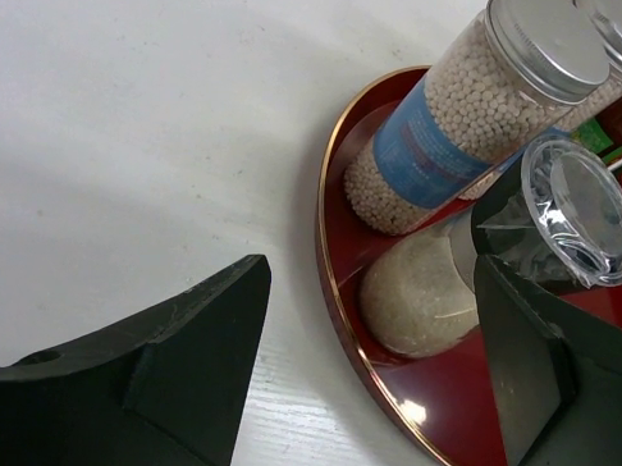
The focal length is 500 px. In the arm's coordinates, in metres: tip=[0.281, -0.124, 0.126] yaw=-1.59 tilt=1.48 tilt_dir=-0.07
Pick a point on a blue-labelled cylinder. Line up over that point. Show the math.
Blue-labelled cylinder: pixel (460, 120)
Going straight down, the gripper lands at: (243, 362)
Offset right in the picture ≈ 0.047 m
Offset up in the picture ≈ 0.087 m
Picture right, in the arm's axes = (cos(yaw), sin(yaw)) = (cos(-1.59), sin(-1.59)) = (-0.019, -1.000)
Picture up, in the arm's axes = (-sin(yaw), cos(yaw)) = (1.000, -0.019)
Move = offset right · picture right + offset up · picture up = 0.047 · (-0.019, -1.000) + 0.087 · (1.000, -0.019) = (0.086, -0.049) m
New position = tip + move = (0.281, -0.124) + (0.086, -0.049) = (0.367, -0.173) m
Length of the move = √(0.086² + (-0.049)²) = 0.099 m
Already lined up (within 0.02 m)? 0.099 ≥ 0.02, so no
